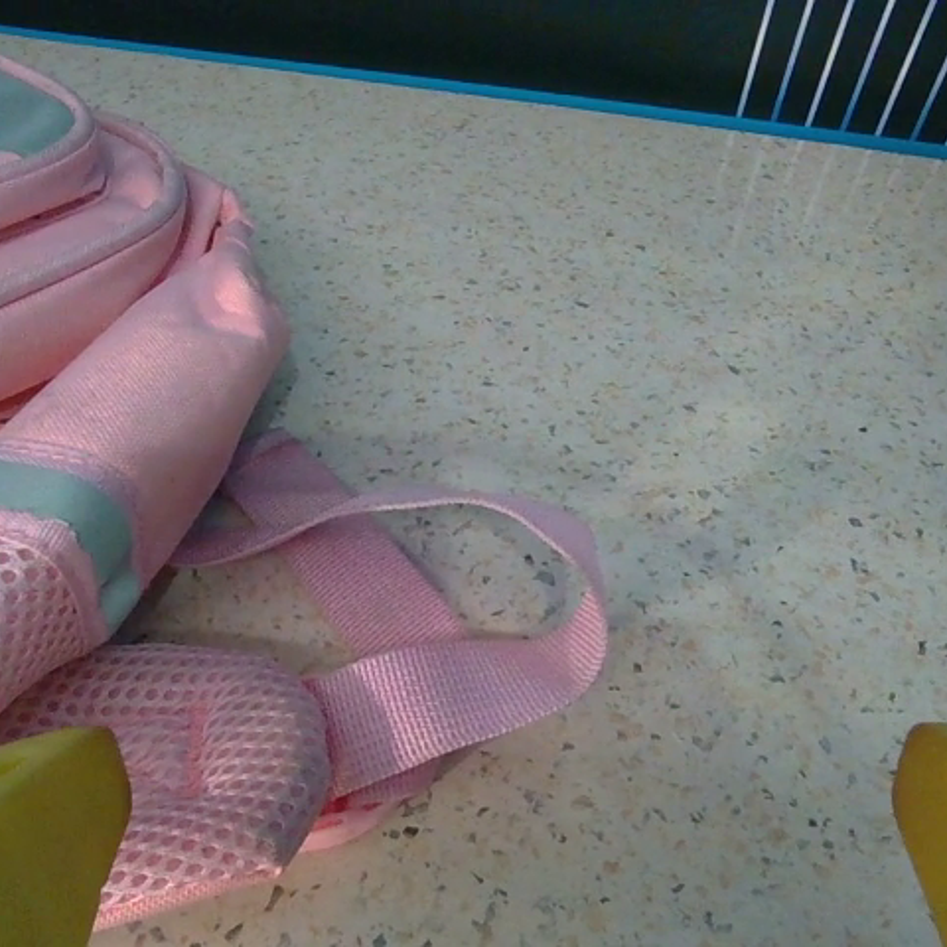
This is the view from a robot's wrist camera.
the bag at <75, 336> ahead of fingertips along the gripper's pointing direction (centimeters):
9.6
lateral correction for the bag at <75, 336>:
left
